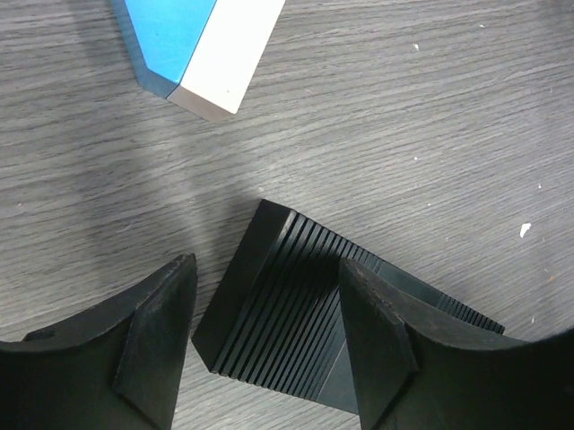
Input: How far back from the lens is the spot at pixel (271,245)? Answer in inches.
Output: It's 5.5in away.
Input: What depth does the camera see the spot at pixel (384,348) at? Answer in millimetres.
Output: Approximately 87mm.
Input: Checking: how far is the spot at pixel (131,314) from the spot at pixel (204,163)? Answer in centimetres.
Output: About 7.9cm, straight-line.
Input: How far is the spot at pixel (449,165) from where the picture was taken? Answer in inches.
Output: I'd estimate 8.0in.
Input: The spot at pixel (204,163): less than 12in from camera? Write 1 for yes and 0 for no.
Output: 1
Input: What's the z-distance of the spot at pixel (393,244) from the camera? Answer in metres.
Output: Roughly 0.196m.
